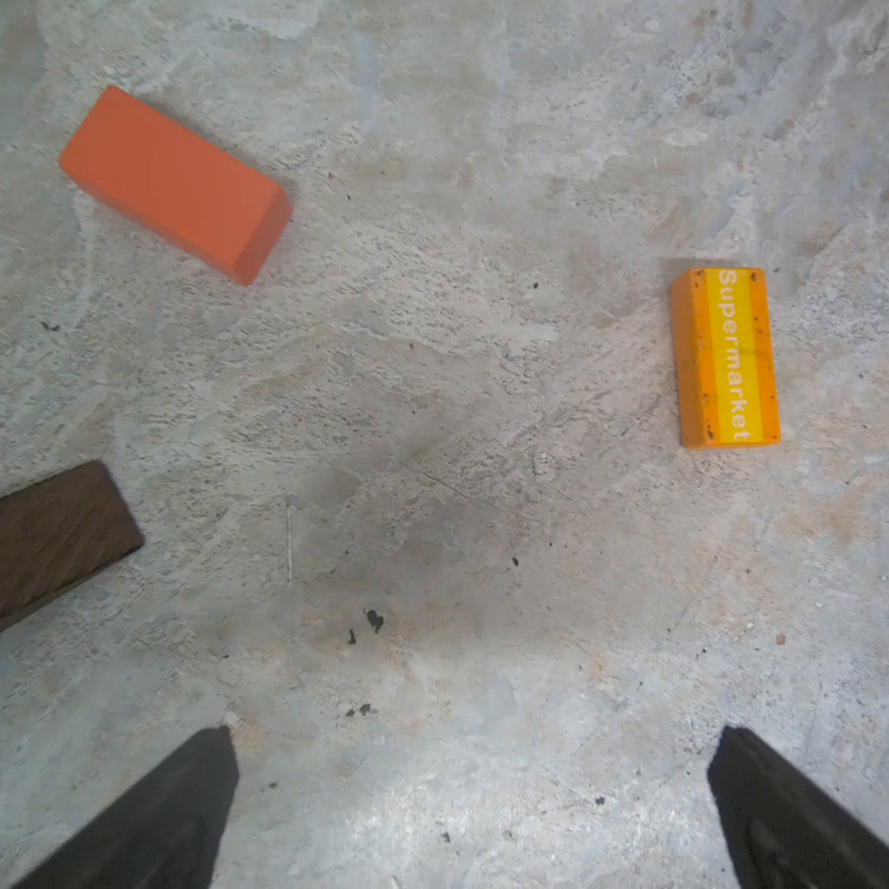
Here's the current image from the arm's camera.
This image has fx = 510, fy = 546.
Suppose the gripper grabbed at its current spot and missed the yellow-orange lettered block seen at column 726, row 357; from the camera's view, was the yellow-orange lettered block seen at column 726, row 357 to the left or right of the miss?
[A] left
[B] right
-> B
If I stand where the camera is, which way do I move my hand to go from the orange block seen at column 175, row 184 to the yellow-orange lettered block seen at column 726, row 357, right or left?
[A] left
[B] right
-> B
Swinging the camera to the right, is the orange block seen at column 175, row 184 lost from view earlier or later than the middle of the current shot?
[A] later
[B] earlier
-> B
